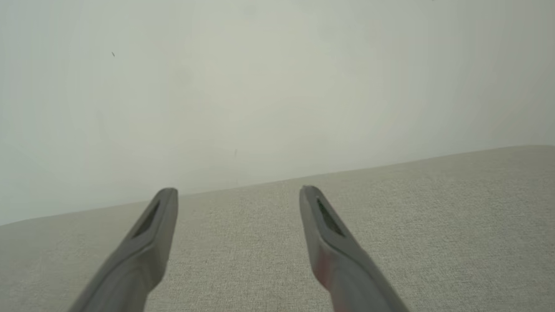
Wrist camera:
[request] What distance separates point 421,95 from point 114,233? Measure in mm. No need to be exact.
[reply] About 555 mm
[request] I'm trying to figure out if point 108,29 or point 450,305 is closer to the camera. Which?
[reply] Point 450,305
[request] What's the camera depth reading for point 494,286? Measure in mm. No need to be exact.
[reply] About 228 mm
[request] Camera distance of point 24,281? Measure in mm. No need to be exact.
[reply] About 325 mm
